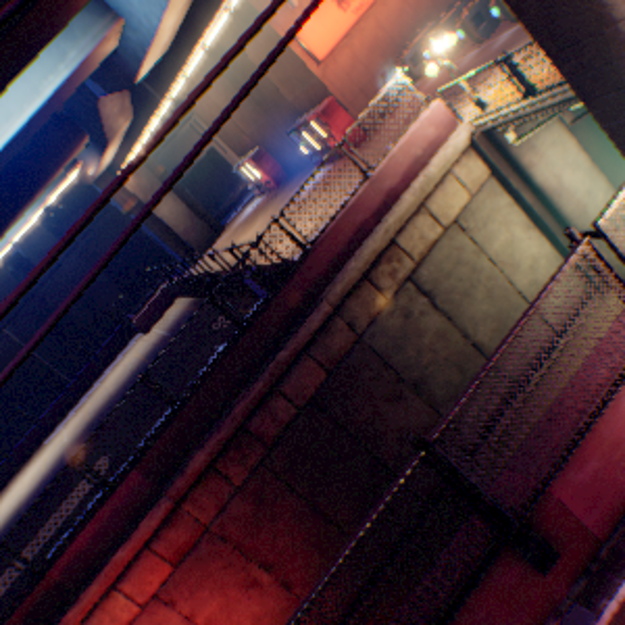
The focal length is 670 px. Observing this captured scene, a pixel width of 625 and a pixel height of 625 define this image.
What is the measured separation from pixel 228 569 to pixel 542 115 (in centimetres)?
1323

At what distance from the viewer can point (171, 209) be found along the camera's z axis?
120 feet

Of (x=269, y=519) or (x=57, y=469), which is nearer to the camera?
(x=269, y=519)

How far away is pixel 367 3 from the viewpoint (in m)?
25.8

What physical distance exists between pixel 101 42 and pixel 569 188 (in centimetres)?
1217

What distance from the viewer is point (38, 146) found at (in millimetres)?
24762

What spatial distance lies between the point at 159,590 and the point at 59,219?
3568 centimetres

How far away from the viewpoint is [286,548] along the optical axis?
16421mm

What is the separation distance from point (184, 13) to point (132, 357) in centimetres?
1935

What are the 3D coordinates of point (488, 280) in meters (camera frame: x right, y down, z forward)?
(4.61, -0.79, 18.53)

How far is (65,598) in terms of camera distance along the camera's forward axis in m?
14.5

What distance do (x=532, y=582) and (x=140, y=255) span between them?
4716 cm

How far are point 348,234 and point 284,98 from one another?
13.0 m

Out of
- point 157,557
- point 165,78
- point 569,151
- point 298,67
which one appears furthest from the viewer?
point 298,67

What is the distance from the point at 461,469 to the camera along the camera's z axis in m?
5.44

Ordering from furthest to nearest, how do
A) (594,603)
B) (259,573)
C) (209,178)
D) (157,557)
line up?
(209,178) → (259,573) → (157,557) → (594,603)

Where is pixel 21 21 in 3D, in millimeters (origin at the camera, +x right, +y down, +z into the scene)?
(-4143, -4073, 9431)

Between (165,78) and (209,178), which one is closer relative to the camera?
(165,78)

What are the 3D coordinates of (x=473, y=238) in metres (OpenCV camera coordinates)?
(4.15, -1.87, 18.27)

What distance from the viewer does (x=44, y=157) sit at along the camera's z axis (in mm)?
24844

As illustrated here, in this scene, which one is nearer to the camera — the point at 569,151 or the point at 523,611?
the point at 523,611

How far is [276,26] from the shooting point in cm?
2461

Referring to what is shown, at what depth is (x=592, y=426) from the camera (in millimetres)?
6177
